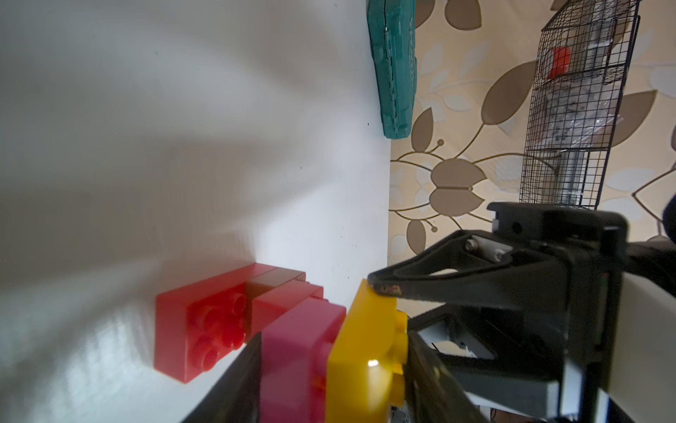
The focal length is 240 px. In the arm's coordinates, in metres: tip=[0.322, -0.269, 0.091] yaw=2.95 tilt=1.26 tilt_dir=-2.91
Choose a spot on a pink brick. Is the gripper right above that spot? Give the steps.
Pink brick: pixel (293, 362)
Going straight down, the gripper lands at: (252, 325)
Error right in the image ~ -0.022 m (as if seen from straight overhead; perspective puts the point's pixel right of the landing spot)
Error up in the image ~ 0.005 m (as if seen from straight overhead; perspective puts the point's pixel below the landing spot)
Image right, in the arm's axes = (cos(yaw), sin(yaw)) = (cos(2.95), sin(2.95)) = (-0.982, 0.190)
Image up, in the arm's axes = (-sin(yaw), cos(yaw)) = (-0.190, -0.982)
Move = error right * image right + error up * image up = -0.022 * (-0.982, 0.190) + 0.005 * (-0.190, -0.982) = (0.021, -0.009) m
New position = tip + move = (0.322, -0.269) + (0.021, -0.009) = (0.343, -0.278) m
Length of the move = sqrt(0.021**2 + (-0.009)**2) = 0.023 m
Lined up (within 0.02 m)? 0.023 >= 0.02, so no
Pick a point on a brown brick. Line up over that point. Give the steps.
Brown brick: pixel (274, 280)
Going straight down, the gripper lands at: (252, 325)
Error right in the image ~ 0.022 m
Error up in the image ~ 0.012 m
Image right, in the arm's axes = (cos(yaw), sin(yaw)) = (cos(2.95), sin(2.95)) = (-0.982, 0.190)
Image up, in the arm's axes = (-sin(yaw), cos(yaw)) = (-0.190, -0.982)
Move = error right * image right + error up * image up = 0.022 * (-0.982, 0.190) + 0.012 * (-0.190, -0.982) = (-0.024, -0.008) m
New position = tip + move = (0.322, -0.269) + (-0.024, -0.008) = (0.298, -0.277) m
Length of the move = sqrt((-0.024)**2 + (-0.008)**2) = 0.025 m
Lined up already (within 0.02 m)? 0.025 >= 0.02, so no
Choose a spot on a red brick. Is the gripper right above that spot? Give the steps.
Red brick: pixel (197, 322)
Going straight down, the gripper lands at: (252, 325)
Error right in the image ~ -0.015 m
Error up in the image ~ 0.006 m
Image right, in the arm's axes = (cos(yaw), sin(yaw)) = (cos(2.95), sin(2.95)) = (-0.982, 0.190)
Image up, in the arm's axes = (-sin(yaw), cos(yaw)) = (-0.190, -0.982)
Move = error right * image right + error up * image up = -0.015 * (-0.982, 0.190) + 0.006 * (-0.190, -0.982) = (0.014, -0.009) m
New position = tip + move = (0.322, -0.269) + (0.014, -0.009) = (0.336, -0.278) m
Length of the move = sqrt(0.014**2 + (-0.009)**2) = 0.017 m
Lined up (within 0.02 m)? 0.017 < 0.02, so yes
